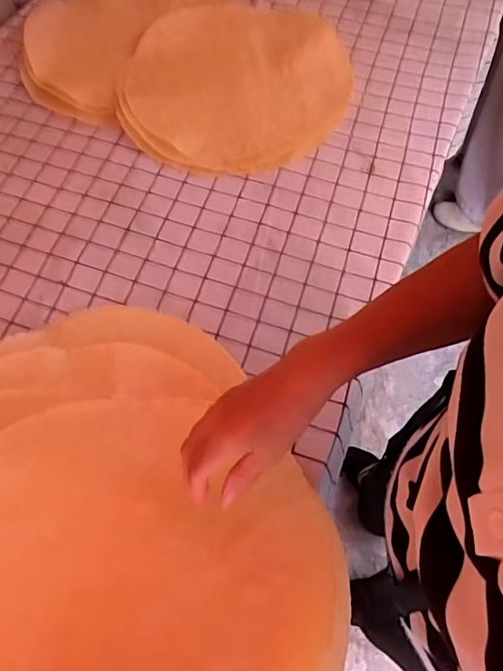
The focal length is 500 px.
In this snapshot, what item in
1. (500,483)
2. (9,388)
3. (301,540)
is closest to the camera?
(500,483)

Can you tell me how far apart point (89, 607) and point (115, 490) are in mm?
93

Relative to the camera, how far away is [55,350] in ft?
1.92

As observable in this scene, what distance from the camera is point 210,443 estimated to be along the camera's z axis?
14.57 inches

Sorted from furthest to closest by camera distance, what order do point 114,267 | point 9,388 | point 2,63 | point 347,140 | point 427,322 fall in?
point 2,63, point 347,140, point 114,267, point 9,388, point 427,322

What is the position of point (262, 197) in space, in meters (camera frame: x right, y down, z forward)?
(0.016, -0.192, 0.679)

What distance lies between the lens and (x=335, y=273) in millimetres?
627

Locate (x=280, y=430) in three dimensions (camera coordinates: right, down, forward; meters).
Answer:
(0.022, 0.069, 0.364)

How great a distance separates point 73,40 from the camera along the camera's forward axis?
0.82 m

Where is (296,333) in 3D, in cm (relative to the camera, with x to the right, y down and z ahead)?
(5.5, -0.4, 59.4)

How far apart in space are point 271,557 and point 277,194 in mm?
460

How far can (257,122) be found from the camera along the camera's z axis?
2.402 ft

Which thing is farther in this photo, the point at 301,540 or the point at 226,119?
the point at 226,119

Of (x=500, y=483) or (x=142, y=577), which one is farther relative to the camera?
(x=142, y=577)

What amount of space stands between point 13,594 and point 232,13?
0.90 meters

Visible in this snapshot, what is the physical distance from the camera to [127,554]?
0.44 m

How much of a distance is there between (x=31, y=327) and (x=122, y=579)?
1.075 ft

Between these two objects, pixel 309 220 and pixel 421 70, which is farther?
pixel 421 70

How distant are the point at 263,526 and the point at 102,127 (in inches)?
24.08

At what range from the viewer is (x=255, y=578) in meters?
0.42

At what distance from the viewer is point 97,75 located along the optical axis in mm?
782

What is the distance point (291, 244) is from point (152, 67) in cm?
40.4

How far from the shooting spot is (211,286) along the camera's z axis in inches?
24.58
